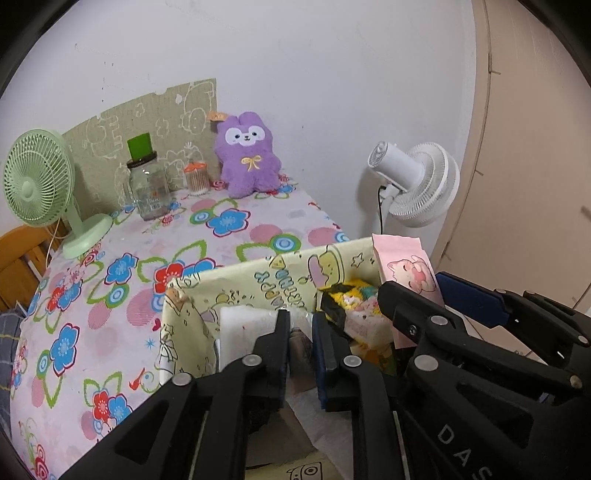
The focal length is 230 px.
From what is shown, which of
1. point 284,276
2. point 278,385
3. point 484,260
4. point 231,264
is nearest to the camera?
point 278,385

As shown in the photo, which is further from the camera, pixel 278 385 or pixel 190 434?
pixel 278 385

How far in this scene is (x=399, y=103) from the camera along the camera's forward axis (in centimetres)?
58.5

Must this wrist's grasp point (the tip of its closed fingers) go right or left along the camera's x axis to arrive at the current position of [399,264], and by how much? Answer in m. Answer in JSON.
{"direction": "right", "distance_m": 0.060}

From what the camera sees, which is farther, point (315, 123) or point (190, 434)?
point (315, 123)

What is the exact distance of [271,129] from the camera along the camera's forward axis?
0.533 metres

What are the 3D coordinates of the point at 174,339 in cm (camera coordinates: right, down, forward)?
(-8.1, 5.4, 12.8)

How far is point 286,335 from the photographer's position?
9.8 cm

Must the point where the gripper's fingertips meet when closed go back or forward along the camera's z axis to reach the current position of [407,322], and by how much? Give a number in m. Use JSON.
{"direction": "back", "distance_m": 0.046}

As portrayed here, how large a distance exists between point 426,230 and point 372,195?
0.461m

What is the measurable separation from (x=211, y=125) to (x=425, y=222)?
636 mm

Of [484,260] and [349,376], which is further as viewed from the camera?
[484,260]

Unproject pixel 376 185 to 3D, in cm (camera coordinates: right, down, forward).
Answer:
(29.2, -26.8, 78.2)

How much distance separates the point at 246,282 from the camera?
0.171 meters

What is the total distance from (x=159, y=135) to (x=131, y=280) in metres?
0.378

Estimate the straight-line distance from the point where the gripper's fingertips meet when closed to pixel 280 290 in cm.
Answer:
6.0

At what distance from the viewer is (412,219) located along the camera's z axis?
0.588 metres

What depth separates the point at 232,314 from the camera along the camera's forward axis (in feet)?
0.485

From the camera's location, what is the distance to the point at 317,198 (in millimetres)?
728

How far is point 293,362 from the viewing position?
10.5 centimetres

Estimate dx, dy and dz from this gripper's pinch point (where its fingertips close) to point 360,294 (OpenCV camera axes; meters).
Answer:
(0.051, -0.005, 0.050)

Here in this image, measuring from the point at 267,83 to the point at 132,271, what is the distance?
52.2 centimetres

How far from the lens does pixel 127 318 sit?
234 millimetres

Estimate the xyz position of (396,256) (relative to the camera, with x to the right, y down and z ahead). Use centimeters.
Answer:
(6.0, -0.1, 12.9)

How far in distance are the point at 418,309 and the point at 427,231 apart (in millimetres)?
1150

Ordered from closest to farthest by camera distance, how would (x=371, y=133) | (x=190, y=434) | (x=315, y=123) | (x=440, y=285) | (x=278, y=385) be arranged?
(x=190, y=434) < (x=278, y=385) < (x=440, y=285) < (x=315, y=123) < (x=371, y=133)

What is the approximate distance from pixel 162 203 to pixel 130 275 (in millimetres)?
186
